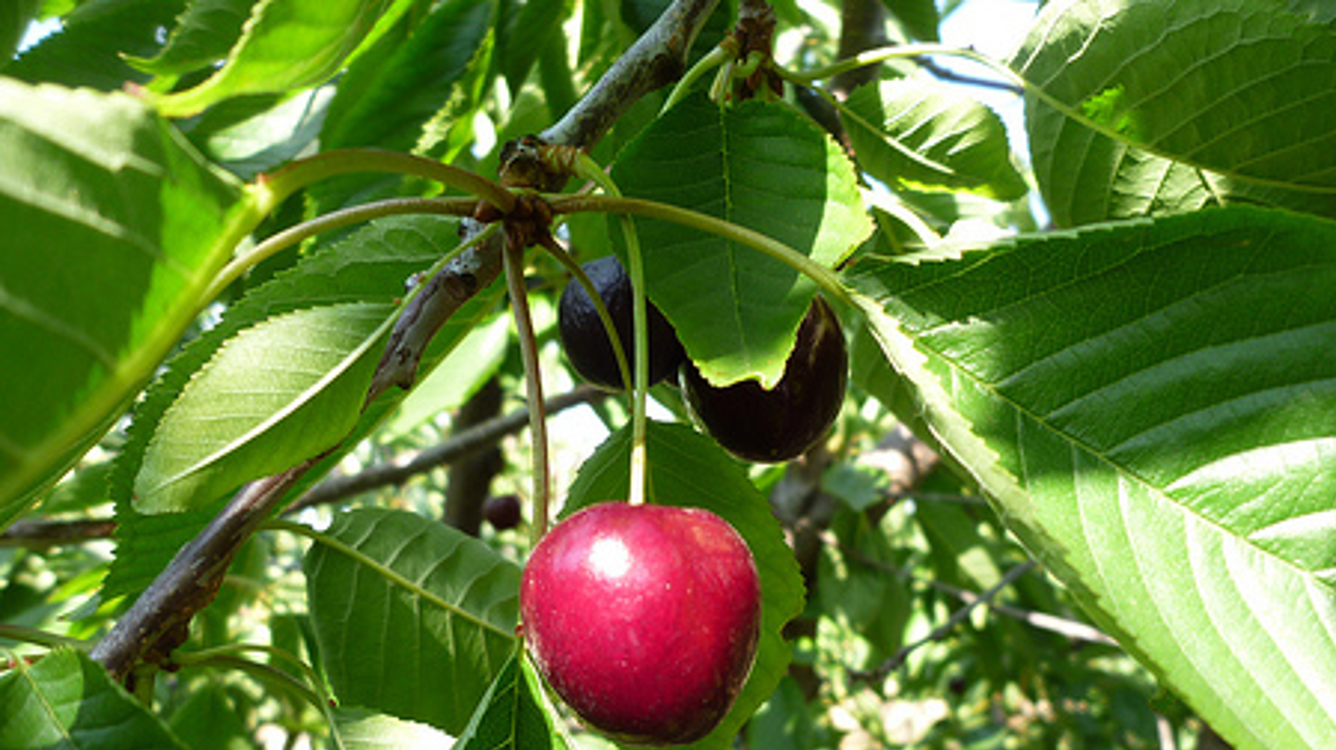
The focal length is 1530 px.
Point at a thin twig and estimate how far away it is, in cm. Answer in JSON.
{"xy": [269, 492], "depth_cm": 16.8}
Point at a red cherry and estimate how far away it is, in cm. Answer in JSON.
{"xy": [644, 617], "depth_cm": 13.5}
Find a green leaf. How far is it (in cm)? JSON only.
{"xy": [281, 296], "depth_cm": 16.7}
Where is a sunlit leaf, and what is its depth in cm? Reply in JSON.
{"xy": [409, 614], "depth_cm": 20.6}
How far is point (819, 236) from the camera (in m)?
0.149
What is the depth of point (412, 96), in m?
0.233
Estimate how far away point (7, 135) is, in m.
0.107
